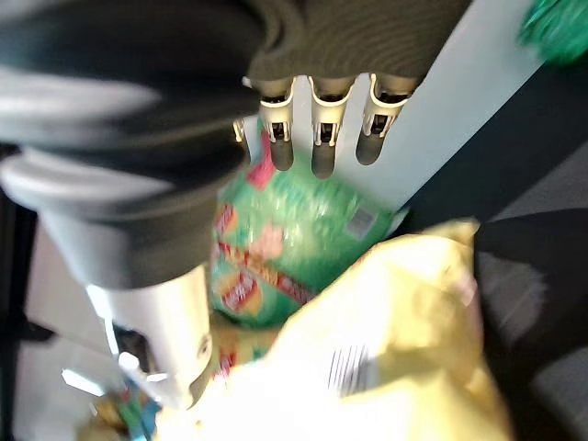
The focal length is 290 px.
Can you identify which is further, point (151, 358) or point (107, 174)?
point (151, 358)

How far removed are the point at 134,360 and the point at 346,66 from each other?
0.107 metres

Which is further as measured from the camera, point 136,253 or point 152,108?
point 136,253

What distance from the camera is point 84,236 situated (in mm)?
63

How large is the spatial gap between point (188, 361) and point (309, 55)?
10.1cm

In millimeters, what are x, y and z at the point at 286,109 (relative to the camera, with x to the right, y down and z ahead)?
(3, -61, 141)

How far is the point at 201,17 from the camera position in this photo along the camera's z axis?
1.75 inches

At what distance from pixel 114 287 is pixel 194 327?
2.9 cm

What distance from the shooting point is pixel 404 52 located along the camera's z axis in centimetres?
7.2

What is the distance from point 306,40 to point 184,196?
0.043 m

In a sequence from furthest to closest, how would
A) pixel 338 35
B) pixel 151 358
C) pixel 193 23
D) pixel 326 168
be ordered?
pixel 326 168 > pixel 151 358 > pixel 338 35 > pixel 193 23

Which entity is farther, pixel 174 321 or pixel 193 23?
pixel 174 321

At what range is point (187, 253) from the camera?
75 mm

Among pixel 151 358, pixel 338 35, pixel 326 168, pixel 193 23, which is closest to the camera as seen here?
pixel 193 23

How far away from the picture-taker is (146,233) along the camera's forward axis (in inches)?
2.57

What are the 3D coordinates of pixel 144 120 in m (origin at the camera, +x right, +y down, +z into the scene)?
(-0.022, -0.019, 0.048)

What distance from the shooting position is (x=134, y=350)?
91 millimetres

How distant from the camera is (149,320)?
0.083 metres

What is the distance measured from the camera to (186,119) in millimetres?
52

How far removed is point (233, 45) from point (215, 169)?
2.4 centimetres

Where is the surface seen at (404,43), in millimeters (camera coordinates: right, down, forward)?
(30, -46, 70)

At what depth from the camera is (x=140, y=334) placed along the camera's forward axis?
8.8 cm

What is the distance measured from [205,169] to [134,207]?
16 millimetres
